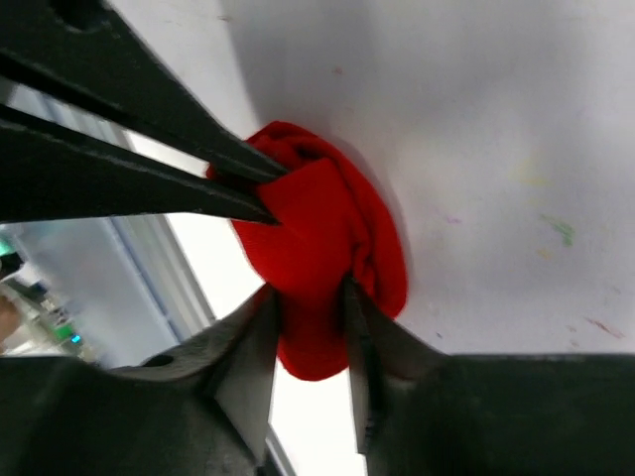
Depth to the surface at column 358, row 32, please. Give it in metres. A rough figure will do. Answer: I'd estimate 0.11m.
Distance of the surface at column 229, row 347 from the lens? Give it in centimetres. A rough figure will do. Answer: Maybe 8cm.
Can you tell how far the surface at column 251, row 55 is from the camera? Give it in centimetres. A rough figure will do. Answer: Its depth is about 14cm.
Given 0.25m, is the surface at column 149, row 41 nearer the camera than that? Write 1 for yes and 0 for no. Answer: 1
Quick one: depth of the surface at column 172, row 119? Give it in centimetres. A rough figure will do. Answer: Maybe 8cm.
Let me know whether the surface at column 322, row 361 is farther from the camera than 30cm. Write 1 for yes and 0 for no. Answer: 0
